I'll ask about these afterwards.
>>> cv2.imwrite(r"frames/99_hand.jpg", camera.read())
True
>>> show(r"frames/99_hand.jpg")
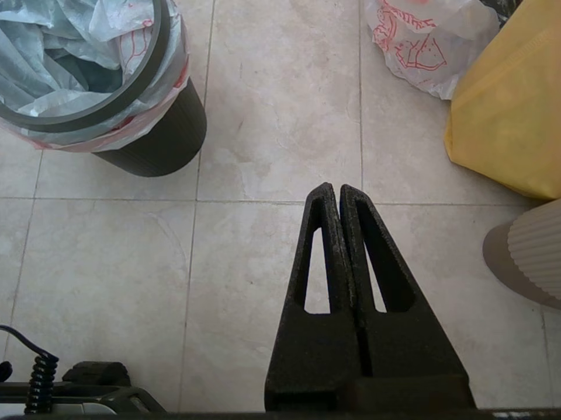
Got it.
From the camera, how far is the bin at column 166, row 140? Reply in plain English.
About 599 millimeters.

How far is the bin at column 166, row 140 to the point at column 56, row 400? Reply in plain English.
Estimated: 365 millimeters.

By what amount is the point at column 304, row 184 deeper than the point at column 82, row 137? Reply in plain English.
The gap is 212 millimeters.

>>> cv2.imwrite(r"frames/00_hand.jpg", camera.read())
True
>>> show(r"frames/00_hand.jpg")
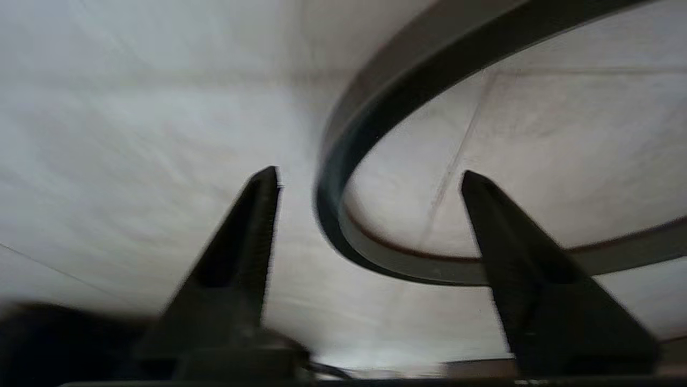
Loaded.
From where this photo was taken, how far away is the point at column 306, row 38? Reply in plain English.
It's about 105 millimeters away.

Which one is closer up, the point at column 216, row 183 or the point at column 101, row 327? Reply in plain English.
The point at column 216, row 183 is nearer.

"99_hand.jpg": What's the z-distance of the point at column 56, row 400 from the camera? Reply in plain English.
Estimated at 413 millimeters.

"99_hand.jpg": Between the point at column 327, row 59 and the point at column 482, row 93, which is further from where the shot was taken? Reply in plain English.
The point at column 327, row 59 sits farther back.

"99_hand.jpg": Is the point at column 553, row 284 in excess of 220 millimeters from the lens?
yes

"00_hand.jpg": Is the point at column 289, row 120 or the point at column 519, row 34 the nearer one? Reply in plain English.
The point at column 519, row 34 is nearer the lens.

